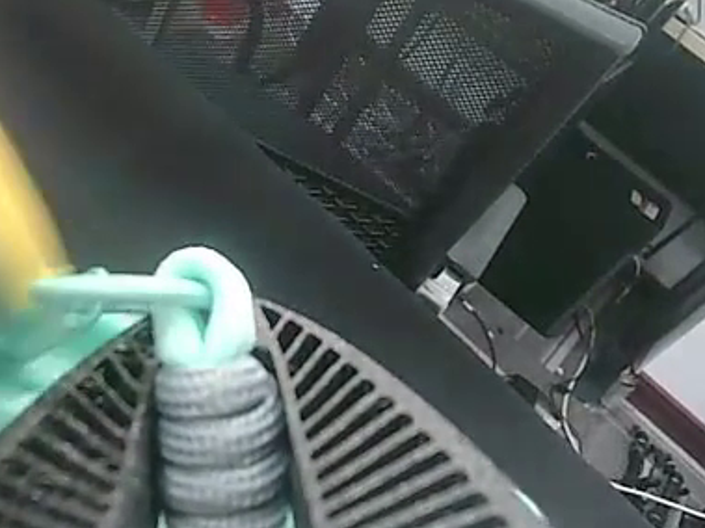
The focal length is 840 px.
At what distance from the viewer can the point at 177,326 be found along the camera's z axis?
4.70 inches

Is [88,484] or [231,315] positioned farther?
[231,315]

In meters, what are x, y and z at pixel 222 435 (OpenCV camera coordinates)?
(-0.017, 0.022, 0.110)

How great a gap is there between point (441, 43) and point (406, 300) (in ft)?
0.656

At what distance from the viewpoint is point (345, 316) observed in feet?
1.600

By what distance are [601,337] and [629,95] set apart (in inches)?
21.27

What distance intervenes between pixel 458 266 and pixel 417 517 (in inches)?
27.53

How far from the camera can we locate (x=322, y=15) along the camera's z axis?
0.653m

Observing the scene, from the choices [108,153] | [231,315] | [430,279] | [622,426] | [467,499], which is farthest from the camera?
[622,426]

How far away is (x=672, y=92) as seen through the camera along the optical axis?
60.40 inches

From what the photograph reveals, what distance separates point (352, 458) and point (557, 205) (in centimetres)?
164.5

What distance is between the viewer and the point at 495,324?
173.6cm

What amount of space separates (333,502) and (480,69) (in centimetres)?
53.5

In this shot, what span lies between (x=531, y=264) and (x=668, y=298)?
306 millimetres

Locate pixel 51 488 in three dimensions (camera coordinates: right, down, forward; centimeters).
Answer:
(-3.3, 2.5, 9.3)

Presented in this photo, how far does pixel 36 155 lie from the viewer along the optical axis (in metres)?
0.448

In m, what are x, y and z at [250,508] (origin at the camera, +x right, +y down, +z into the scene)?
(-0.013, 0.032, 0.112)

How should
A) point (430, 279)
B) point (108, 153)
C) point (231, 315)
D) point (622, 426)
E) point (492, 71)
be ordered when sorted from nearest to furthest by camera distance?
1. point (231, 315)
2. point (108, 153)
3. point (492, 71)
4. point (430, 279)
5. point (622, 426)

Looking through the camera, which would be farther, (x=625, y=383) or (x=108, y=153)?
(x=625, y=383)

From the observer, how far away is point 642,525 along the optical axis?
19.59 inches

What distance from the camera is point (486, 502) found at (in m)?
0.094

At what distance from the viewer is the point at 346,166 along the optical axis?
2.393 feet

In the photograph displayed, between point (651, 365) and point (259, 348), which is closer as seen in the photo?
point (259, 348)
